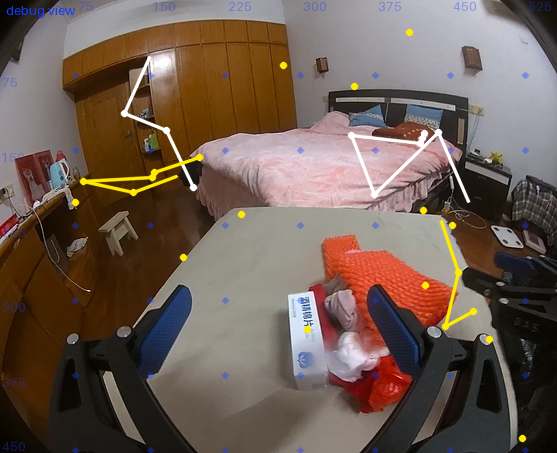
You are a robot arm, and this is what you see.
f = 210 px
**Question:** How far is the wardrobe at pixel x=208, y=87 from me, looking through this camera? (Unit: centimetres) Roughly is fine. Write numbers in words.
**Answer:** two hundred forty-six centimetres

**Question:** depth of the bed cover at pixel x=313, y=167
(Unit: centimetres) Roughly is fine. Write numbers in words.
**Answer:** seventy-seven centimetres

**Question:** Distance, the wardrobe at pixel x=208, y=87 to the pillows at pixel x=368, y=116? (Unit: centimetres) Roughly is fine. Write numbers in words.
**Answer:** two hundred twenty-one centimetres

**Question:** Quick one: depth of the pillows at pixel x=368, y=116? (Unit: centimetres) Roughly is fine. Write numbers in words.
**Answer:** two hundred five centimetres

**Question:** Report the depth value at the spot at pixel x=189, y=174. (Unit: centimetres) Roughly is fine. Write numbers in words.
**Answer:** one hundred sixty-six centimetres

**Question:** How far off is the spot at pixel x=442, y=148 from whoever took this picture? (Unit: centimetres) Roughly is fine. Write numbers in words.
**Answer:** one hundred twenty-eight centimetres

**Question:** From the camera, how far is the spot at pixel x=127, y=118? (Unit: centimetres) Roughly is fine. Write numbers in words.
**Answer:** two hundred thirty-five centimetres

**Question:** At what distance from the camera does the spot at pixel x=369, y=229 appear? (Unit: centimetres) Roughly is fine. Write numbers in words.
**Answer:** forty-four centimetres

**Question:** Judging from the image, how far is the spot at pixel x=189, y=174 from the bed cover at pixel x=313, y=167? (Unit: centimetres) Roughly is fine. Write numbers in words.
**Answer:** one hundred twenty-eight centimetres

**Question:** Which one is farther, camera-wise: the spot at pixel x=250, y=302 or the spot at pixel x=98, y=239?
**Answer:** the spot at pixel x=98, y=239

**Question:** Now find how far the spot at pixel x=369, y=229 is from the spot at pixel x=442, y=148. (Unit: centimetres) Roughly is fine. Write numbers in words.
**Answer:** one hundred fifty-four centimetres

